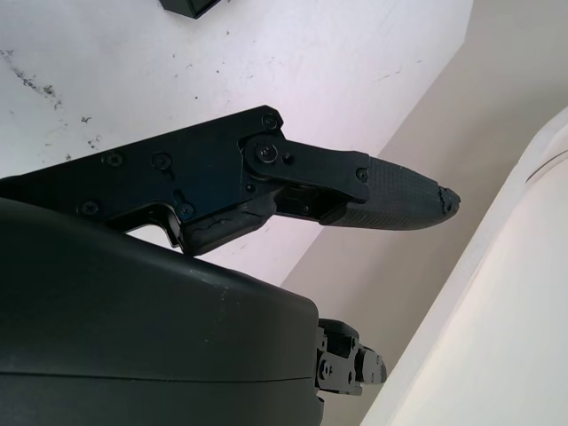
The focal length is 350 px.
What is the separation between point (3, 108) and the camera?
0.20m

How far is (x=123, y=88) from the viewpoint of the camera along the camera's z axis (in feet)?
0.81

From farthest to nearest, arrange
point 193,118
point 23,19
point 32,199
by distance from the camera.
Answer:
point 193,118 → point 23,19 → point 32,199

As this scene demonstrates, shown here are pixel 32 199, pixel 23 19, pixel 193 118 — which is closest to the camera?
pixel 32 199

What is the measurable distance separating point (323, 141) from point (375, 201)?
1.263 feet

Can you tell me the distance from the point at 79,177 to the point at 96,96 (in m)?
0.20

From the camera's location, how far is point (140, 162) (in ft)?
0.25

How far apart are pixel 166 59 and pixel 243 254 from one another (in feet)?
0.84

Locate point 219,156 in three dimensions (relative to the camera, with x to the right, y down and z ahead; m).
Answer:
(-0.017, -0.014, 0.083)

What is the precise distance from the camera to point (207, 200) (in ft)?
0.26

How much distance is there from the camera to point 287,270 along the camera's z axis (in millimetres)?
559

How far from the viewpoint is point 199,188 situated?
0.08 metres

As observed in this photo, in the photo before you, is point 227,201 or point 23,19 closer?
point 227,201

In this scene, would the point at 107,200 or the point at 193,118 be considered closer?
the point at 107,200

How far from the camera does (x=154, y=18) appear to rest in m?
0.24

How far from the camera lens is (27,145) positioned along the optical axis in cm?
21.8

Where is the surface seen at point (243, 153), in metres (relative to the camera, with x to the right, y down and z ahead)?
(-0.012, -0.015, 0.085)

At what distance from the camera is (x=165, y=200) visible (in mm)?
77

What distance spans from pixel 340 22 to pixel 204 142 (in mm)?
385

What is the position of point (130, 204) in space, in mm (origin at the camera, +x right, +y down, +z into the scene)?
(-34, -2, 74)

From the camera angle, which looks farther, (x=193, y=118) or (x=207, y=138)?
(x=193, y=118)

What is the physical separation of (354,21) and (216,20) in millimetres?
209

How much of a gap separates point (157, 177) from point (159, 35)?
0.22 m
